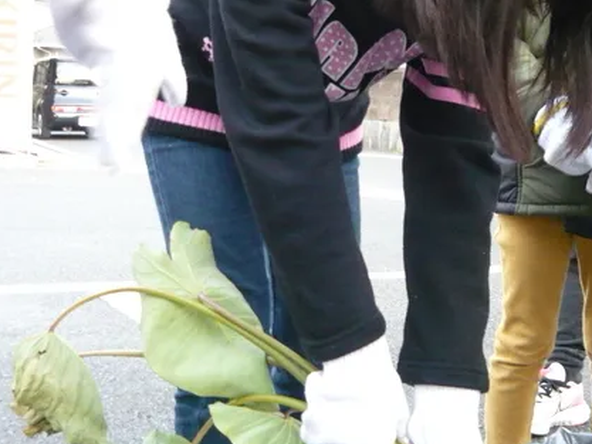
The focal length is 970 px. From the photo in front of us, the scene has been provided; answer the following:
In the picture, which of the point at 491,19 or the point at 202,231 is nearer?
the point at 491,19

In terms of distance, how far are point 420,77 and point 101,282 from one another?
2034 millimetres

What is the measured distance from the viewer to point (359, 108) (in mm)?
1051

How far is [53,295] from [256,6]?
1.98 metres

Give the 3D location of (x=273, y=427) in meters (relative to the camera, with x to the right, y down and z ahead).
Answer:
(-0.02, 0.17, 0.80)

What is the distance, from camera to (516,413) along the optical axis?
1300 mm

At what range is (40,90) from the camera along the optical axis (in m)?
10.5

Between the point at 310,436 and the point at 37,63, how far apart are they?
33.7ft

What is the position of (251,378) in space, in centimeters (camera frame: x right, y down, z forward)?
(-4, 13, 81)

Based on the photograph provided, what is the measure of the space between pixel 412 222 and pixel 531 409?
53 centimetres

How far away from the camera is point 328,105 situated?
80cm

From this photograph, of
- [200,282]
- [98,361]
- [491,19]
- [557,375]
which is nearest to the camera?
[491,19]

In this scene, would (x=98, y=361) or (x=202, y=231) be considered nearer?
(x=202, y=231)

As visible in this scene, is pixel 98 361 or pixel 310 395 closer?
pixel 310 395

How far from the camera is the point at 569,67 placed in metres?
0.78

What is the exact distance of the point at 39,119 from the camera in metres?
10.4

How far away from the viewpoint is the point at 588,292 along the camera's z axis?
1.36 meters

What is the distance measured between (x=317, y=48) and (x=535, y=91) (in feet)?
0.97

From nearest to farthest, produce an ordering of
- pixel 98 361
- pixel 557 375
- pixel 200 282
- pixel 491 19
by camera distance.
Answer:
1. pixel 491 19
2. pixel 200 282
3. pixel 557 375
4. pixel 98 361

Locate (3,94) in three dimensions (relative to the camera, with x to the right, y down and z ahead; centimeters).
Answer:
(-204, -89, 683)

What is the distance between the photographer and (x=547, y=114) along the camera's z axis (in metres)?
1.13

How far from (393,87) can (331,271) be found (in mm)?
10404

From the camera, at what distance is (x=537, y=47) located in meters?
0.94
